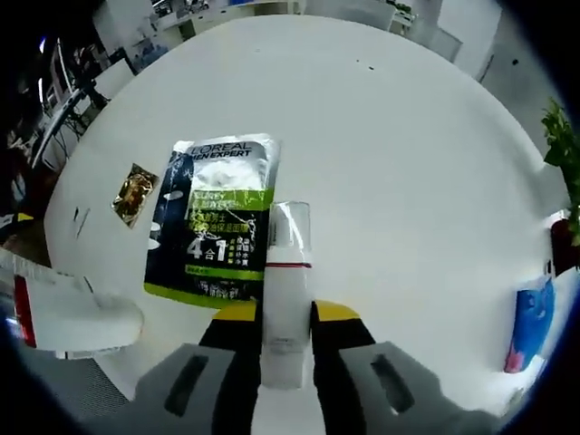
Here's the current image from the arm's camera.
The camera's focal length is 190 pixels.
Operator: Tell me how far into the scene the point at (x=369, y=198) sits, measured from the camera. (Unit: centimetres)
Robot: approx. 14.8 cm
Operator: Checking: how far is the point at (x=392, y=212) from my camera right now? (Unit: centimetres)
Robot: approx. 14.2 cm
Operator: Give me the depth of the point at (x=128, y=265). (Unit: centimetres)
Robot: approx. 13.6 cm
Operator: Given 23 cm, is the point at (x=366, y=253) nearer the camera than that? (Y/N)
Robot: Y
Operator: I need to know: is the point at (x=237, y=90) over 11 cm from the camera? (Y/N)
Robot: Y
